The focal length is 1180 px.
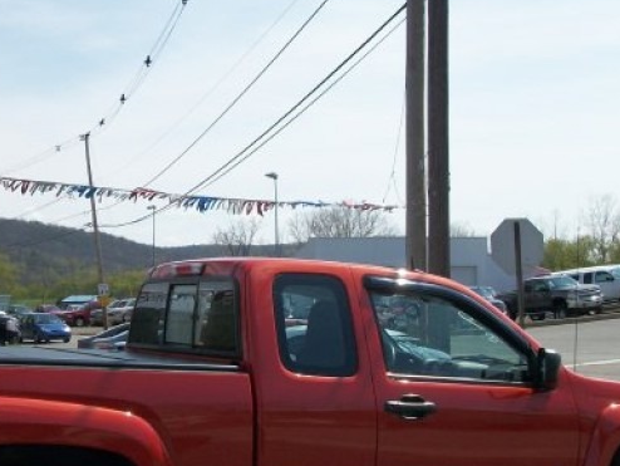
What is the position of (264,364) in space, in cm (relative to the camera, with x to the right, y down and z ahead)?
(-23, 65, 583)

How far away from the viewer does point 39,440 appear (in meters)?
5.15

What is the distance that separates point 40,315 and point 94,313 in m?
16.8

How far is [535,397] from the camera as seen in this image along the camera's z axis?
651 cm

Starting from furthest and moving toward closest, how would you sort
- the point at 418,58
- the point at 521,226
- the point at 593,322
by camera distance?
the point at 593,322 > the point at 418,58 > the point at 521,226

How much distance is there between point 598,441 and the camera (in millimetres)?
6630

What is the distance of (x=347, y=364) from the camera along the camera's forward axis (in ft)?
19.9

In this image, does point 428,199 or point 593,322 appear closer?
point 428,199

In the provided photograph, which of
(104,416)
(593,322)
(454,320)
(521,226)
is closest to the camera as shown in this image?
(104,416)

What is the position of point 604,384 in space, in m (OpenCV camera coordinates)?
(1.65, 0.86, 6.81)

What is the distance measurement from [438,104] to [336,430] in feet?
37.2

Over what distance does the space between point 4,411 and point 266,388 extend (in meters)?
1.31

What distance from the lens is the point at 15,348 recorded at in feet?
20.4

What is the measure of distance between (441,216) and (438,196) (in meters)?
0.29

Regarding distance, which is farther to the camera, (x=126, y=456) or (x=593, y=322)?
(x=593, y=322)

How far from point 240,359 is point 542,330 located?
38.6 meters

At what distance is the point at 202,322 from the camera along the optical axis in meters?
6.33

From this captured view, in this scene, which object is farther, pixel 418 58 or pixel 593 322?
pixel 593 322

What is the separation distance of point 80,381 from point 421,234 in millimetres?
12536

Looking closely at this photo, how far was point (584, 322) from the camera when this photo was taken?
149 ft

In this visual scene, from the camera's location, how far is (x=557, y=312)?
47.4 metres

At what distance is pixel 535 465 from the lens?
21.1 ft

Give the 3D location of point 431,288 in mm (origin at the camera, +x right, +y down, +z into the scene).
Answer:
(660, 306, 6561)
